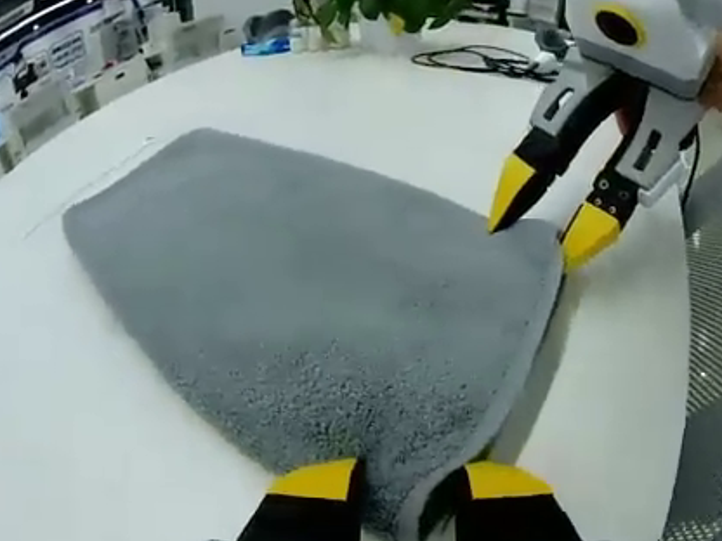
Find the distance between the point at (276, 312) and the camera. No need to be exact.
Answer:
approx. 0.17 m
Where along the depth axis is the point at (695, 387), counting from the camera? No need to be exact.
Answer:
approx. 0.12 m
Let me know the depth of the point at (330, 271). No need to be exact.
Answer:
approx. 0.19 m
